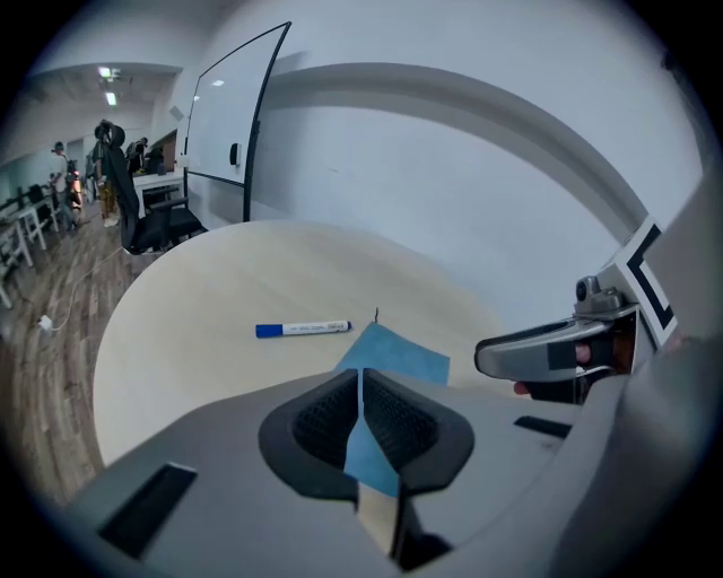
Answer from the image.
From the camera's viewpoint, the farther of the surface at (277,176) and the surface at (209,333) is the surface at (277,176).
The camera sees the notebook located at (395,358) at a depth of 0.25 m.
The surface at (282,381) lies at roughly 0.18 m from the camera.
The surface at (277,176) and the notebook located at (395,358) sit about 1.33 m from each other.
